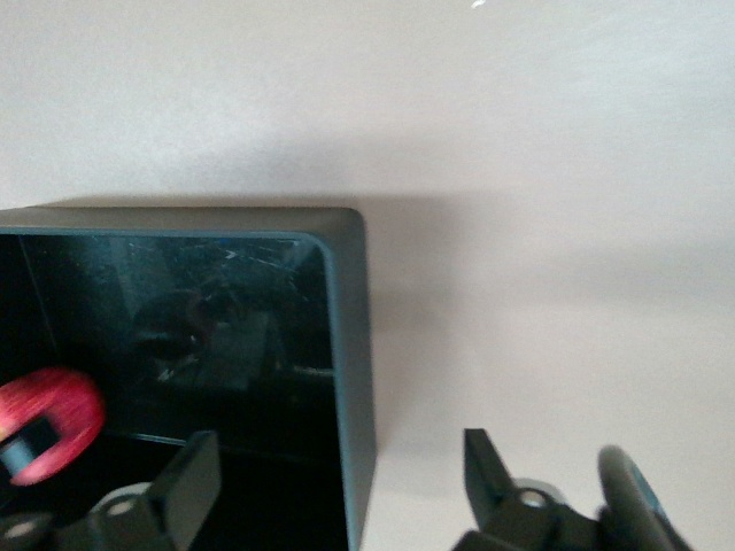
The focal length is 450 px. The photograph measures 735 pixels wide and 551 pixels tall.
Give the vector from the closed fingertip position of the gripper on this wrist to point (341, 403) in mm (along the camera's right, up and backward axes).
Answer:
(-4, -3, -58)

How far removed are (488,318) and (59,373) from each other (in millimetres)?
346

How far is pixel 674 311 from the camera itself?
28.0cm

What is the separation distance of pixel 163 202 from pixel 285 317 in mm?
128

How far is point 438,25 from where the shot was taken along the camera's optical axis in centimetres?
25.8

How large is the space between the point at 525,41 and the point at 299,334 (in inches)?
9.44

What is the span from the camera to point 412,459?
0.369 m

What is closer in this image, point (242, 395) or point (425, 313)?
point (425, 313)

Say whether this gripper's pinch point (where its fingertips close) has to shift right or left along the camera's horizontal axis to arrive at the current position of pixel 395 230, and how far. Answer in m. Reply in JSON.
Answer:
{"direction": "right", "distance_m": 0.028}

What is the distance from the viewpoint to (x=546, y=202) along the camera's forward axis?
0.908ft

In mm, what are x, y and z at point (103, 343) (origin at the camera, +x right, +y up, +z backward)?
(-227, -57, -375)

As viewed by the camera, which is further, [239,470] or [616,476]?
[239,470]

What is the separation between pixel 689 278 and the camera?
271 millimetres

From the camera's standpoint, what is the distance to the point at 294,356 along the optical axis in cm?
33.8

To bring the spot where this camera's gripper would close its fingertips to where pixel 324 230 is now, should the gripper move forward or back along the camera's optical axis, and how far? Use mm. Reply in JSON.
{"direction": "forward", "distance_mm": 52}

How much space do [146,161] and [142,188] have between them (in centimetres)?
2.1

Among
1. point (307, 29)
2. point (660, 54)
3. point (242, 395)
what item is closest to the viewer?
point (660, 54)

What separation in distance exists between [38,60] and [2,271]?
0.162m

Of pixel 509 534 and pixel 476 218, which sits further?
pixel 476 218

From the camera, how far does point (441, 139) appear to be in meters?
0.279

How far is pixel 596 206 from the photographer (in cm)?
27.1

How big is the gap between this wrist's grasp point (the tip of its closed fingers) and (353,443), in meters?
0.086

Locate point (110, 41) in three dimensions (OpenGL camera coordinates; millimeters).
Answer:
(-178, 162, -302)

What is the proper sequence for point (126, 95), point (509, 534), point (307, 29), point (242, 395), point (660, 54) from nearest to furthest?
point (509, 534) < point (660, 54) < point (307, 29) < point (126, 95) < point (242, 395)

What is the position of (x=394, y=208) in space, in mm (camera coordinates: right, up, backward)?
(16, 47, -301)

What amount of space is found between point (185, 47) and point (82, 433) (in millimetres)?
305

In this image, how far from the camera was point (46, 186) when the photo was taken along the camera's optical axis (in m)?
0.353
